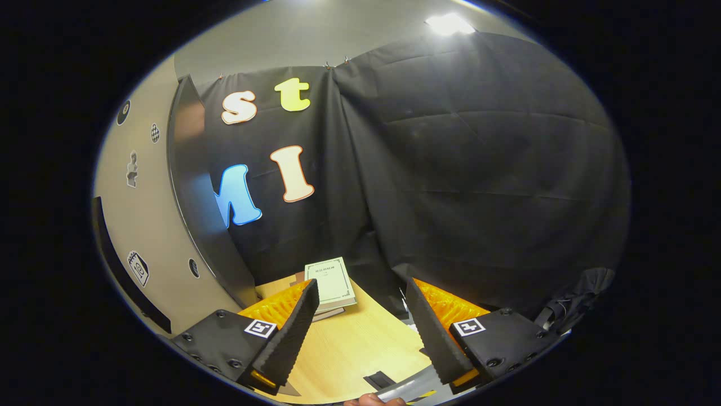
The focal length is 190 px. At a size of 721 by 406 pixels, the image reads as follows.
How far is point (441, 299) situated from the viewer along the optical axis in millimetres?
100

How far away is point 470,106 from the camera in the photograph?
0.493 m

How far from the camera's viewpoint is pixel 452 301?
0.095 metres

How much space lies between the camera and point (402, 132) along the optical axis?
72.0cm

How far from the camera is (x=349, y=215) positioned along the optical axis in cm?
96.1

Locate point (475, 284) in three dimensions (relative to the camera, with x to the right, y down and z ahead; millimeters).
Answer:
(544, 414, 654)

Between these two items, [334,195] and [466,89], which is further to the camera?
[334,195]

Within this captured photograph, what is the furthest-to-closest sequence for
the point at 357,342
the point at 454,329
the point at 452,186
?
the point at 452,186
the point at 357,342
the point at 454,329

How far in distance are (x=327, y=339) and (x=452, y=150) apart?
91.3cm

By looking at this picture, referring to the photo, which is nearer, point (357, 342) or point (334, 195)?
point (357, 342)

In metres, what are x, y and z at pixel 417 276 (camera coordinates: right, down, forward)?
(0.290, 0.403, 0.839)

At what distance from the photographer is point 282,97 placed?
2.559ft

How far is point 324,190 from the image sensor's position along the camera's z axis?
3.141ft

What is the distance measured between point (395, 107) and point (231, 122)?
0.805 m

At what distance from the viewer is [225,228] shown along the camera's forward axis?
0.504 m

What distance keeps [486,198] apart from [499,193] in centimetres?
6.0

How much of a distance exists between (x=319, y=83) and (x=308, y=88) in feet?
0.304

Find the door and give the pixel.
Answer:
(197,192)
